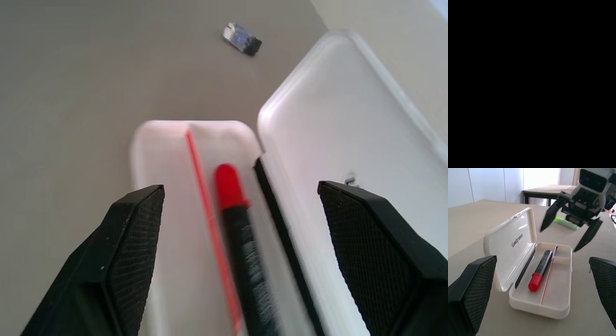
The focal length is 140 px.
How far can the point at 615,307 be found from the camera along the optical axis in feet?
0.230

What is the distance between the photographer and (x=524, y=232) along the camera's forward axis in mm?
285

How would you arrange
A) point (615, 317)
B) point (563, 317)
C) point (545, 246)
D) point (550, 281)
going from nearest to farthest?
point (615, 317), point (563, 317), point (550, 281), point (545, 246)

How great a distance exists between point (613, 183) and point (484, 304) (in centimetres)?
23.8

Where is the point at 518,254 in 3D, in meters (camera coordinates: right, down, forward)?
(-0.025, 0.004, 0.260)

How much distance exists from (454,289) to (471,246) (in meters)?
0.370

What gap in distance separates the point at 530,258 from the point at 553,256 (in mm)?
54

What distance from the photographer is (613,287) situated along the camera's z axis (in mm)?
72

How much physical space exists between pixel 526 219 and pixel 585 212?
0.116 metres

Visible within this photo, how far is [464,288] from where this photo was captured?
61mm

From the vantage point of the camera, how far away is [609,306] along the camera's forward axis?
0.246 ft

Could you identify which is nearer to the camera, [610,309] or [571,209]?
[610,309]

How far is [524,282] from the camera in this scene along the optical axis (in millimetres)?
254

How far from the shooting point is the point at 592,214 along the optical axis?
0.242m

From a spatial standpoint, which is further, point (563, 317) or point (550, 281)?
point (550, 281)

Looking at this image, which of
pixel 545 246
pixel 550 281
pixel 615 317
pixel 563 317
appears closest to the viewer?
pixel 615 317

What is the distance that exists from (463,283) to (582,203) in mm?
238

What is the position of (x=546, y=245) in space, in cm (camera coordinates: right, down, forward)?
(3.7, -1.6, 36.3)

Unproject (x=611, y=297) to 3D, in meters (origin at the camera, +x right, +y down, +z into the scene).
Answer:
(0.043, 0.025, 0.073)

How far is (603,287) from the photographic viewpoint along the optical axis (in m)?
0.082

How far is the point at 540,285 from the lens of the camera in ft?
0.812

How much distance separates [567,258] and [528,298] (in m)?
0.137

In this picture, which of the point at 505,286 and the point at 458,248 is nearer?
the point at 505,286
